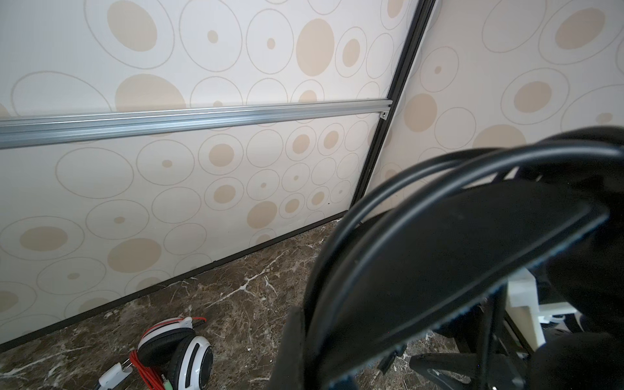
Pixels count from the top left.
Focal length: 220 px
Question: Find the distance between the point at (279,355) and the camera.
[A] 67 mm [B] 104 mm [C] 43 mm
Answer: [A] 67 mm

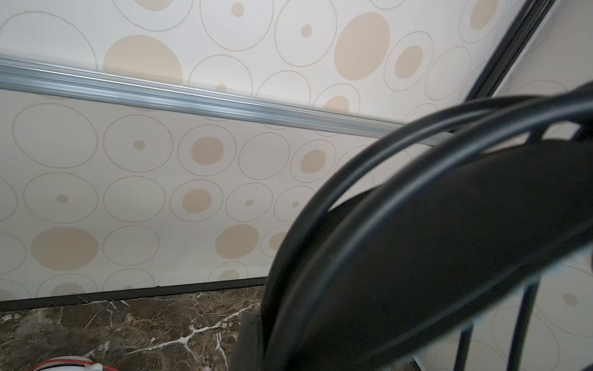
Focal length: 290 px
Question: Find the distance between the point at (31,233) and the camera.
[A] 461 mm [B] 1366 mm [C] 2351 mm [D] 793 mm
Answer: [A] 461 mm

